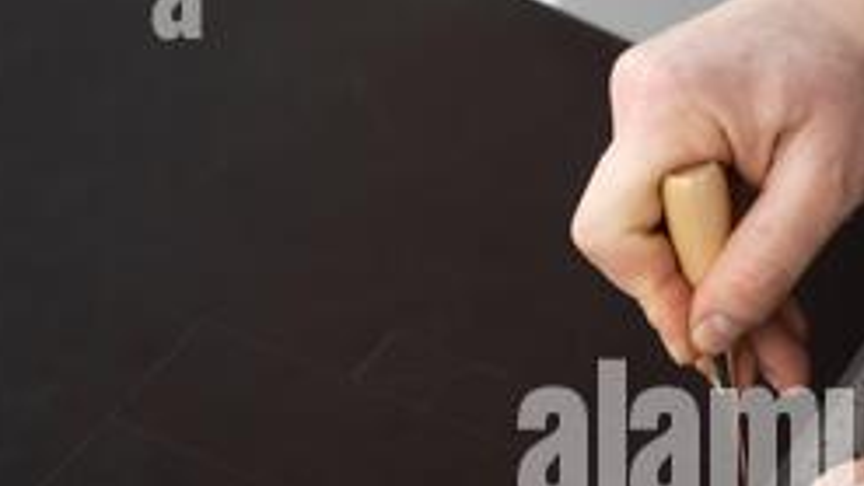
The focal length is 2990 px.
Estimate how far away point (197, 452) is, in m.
0.825
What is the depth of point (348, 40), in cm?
96.1
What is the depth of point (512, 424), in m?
0.843
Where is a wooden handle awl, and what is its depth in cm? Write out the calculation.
Position in the image: (701, 236)
Endpoints: (690, 169), (722, 386)
Apparent size = √((722 − 690)² + (386 − 169)²) = 219 px
Actual size ≈ 6.2 cm
Depth = focal length × actual size / apparent size = 2990 × 6.2 / 219 = 84.6 cm
